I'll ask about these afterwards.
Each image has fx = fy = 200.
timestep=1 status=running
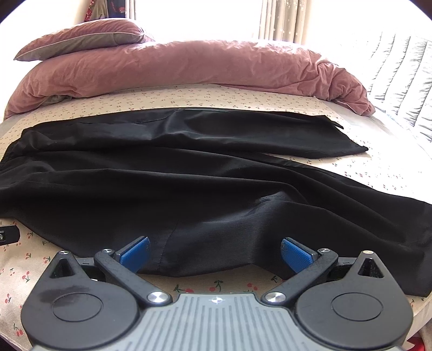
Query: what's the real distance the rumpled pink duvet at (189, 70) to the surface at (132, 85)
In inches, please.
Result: 8.0 inches
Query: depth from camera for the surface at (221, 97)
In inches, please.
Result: 22.7 inches
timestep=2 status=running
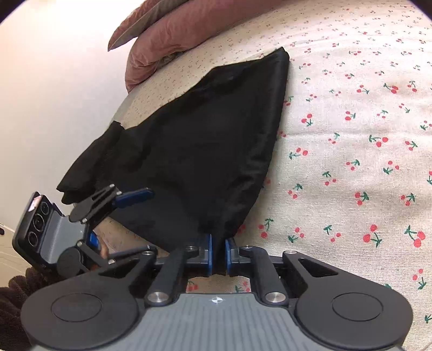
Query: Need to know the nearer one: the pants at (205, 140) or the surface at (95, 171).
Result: the pants at (205, 140)
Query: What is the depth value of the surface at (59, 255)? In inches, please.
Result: 7.1 inches
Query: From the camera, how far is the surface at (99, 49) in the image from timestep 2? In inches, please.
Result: 45.2 inches
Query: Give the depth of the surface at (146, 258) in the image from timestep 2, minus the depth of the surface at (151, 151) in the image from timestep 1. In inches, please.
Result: -5.7 inches
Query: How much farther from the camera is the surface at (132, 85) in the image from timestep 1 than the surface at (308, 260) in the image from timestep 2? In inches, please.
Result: 19.8 inches
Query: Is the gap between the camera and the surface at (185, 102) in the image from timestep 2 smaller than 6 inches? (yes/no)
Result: no
